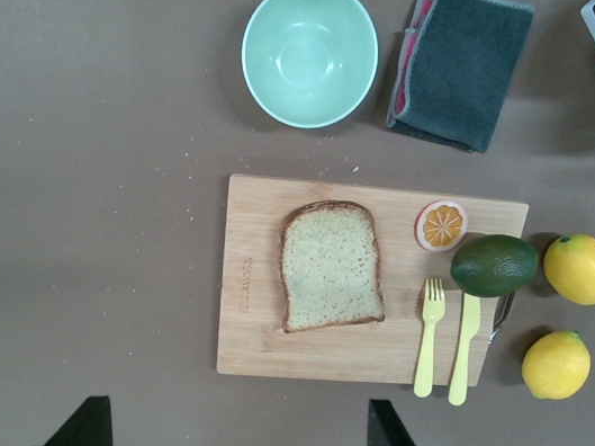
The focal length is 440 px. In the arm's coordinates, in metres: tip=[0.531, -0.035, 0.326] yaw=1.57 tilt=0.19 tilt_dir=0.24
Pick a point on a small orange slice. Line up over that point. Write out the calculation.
Small orange slice: at (440, 223)
Where the gripper would land: (246, 219)
Error right in the picture ~ 0.209 m
Error up in the picture ~ -0.007 m
Picture right, in the arm's axes = (cos(yaw), sin(yaw)) = (cos(1.57), sin(1.57)) = (0.001, 1.000)
Picture up, in the arm's axes = (-sin(yaw), cos(yaw)) = (-1.000, 0.001)
Move = error right * picture right + error up * picture up = 0.209 * (0.001, 1.000) + (-0.007) * (-1.000, 0.001) = (0.007, 0.209) m
Goal = tip + move = (0.531, -0.035) + (0.007, 0.209) = (0.538, 0.174) m
Length of the move = sqrt(0.007**2 + 0.209**2) = 0.209 m
Lined up to begin with (within 0.02 m)? 0.209 >= 0.02, so no
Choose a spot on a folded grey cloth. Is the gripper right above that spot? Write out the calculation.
Folded grey cloth: at (462, 64)
Where the gripper would land: (246, 219)
Error right in the picture ~ 0.214 m
Error up in the picture ~ 0.152 m
Picture right, in the arm's axes = (cos(yaw), sin(yaw)) = (cos(1.57), sin(1.57)) = (0.001, 1.000)
Picture up, in the arm's axes = (-sin(yaw), cos(yaw)) = (-1.000, 0.001)
Move = error right * picture right + error up * picture up = 0.214 * (0.001, 1.000) + 0.152 * (-1.000, 0.001) = (-0.152, 0.214) m
Goal = tip + move = (0.531, -0.035) + (-0.152, 0.214) = (0.379, 0.179) m
Length of the move = sqrt((-0.152)**2 + 0.214**2) = 0.262 m
Lined up (within 0.02 m)? 0.262 >= 0.02, so no
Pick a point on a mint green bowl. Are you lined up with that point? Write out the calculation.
Mint green bowl: at (310, 54)
Where the gripper would land: (246, 219)
Error right in the picture ~ 0.066 m
Error up in the picture ~ 0.162 m
Picture right, in the arm's axes = (cos(yaw), sin(yaw)) = (cos(1.57), sin(1.57)) = (0.001, 1.000)
Picture up, in the arm's axes = (-sin(yaw), cos(yaw)) = (-1.000, 0.001)
Move = error right * picture right + error up * picture up = 0.066 * (0.001, 1.000) + 0.162 * (-1.000, 0.001) = (-0.162, 0.066) m
Goal = tip + move = (0.531, -0.035) + (-0.162, 0.066) = (0.369, 0.031) m
Length of the move = sqrt((-0.162)**2 + 0.066**2) = 0.175 m
Lined up (within 0.02 m)? 0.175 >= 0.02, so no
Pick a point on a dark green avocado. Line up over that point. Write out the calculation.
Dark green avocado: at (494, 264)
Where the gripper would land: (246, 219)
Error right in the picture ~ 0.245 m
Error up in the picture ~ -0.037 m
Picture right, in the arm's axes = (cos(yaw), sin(yaw)) = (cos(1.57), sin(1.57)) = (0.001, 1.000)
Picture up, in the arm's axes = (-sin(yaw), cos(yaw)) = (-1.000, 0.001)
Move = error right * picture right + error up * picture up = 0.245 * (0.001, 1.000) + (-0.037) * (-1.000, 0.001) = (0.037, 0.245) m
Goal = tip + move = (0.531, -0.035) + (0.037, 0.245) = (0.568, 0.210) m
Length of the move = sqrt(0.037**2 + 0.245**2) = 0.248 m
Lined up to begin with (within 0.02 m)? 0.248 >= 0.02, so no
